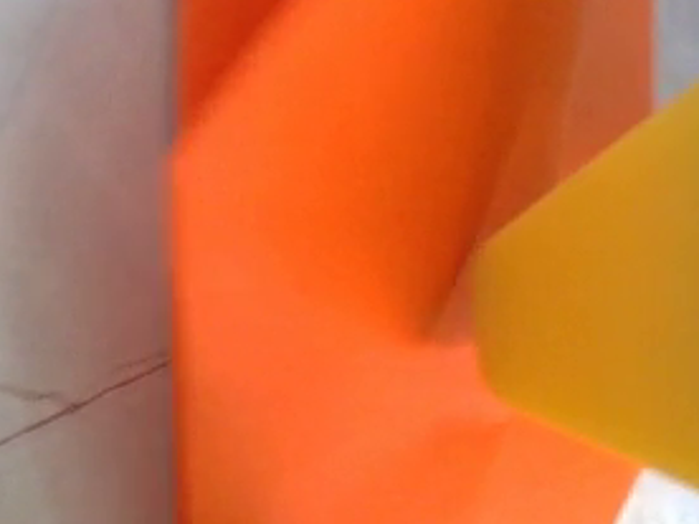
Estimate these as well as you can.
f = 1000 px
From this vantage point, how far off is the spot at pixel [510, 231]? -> Roughly 9.2 cm.
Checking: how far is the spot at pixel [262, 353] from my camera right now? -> Looks like 10.3 cm.
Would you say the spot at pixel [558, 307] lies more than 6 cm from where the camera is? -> Yep.
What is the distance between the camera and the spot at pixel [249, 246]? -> It's roughly 10.2 cm from the lens.
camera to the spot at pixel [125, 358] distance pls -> 9.3 cm, roughly.
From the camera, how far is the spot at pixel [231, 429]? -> 10.0 cm.
